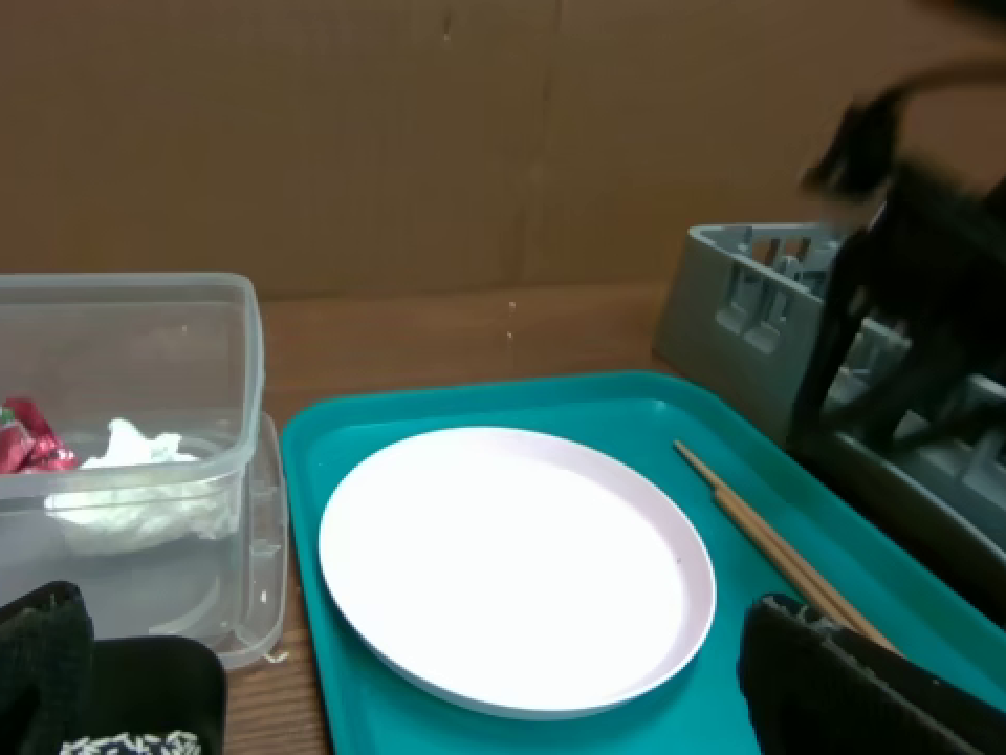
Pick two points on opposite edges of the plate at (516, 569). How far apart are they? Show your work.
Real span ≈ 18.2 cm
Edge pixels: (323, 573), (713, 573)
Span in pixels = 713 − 323 = 390 px
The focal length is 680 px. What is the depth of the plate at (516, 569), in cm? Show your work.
Depth = focal length × real span / span in pixels = 680 × 18.2 / 390 = 31.7 cm
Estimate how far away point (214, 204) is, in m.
0.565
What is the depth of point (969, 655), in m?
0.311
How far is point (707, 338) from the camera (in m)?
0.527
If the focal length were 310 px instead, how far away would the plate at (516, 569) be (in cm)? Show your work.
Depth = focal length × real span / span in pixels = 310 × 18.2 / 390 = 14.5 cm
